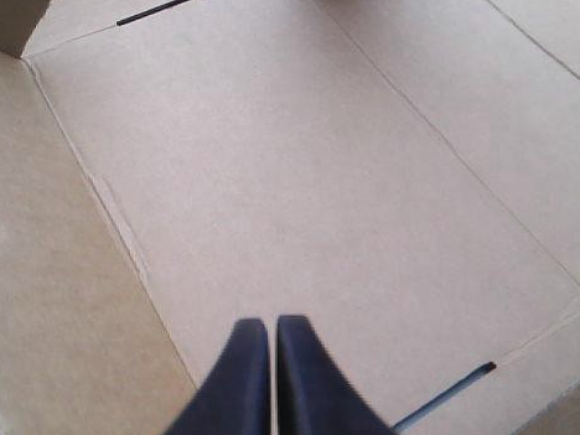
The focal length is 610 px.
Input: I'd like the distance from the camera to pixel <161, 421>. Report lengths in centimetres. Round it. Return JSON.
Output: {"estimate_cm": 22}
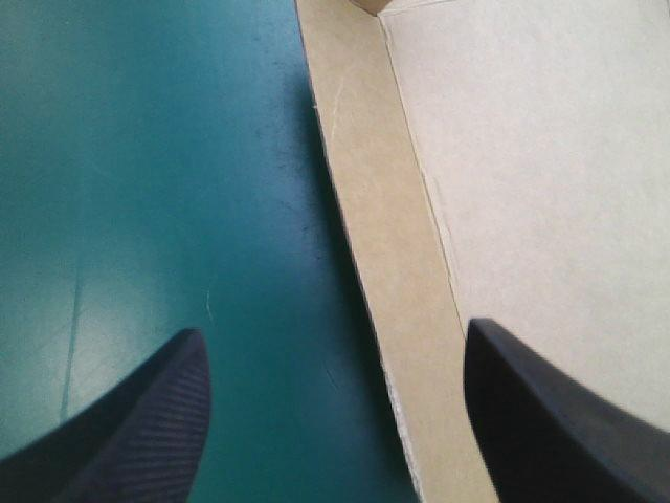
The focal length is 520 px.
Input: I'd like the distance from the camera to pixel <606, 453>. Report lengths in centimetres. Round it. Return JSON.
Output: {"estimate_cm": 7}
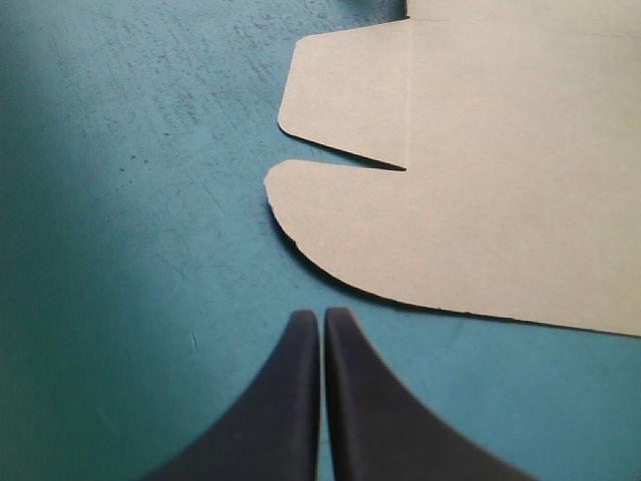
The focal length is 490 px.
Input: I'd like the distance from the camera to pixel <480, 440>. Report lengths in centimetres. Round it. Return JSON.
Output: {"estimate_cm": 24}
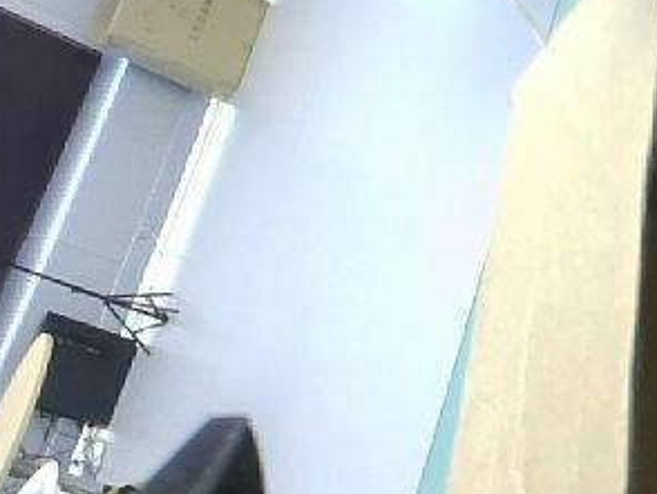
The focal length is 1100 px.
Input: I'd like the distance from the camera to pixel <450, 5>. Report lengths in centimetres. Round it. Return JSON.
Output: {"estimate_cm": 405}
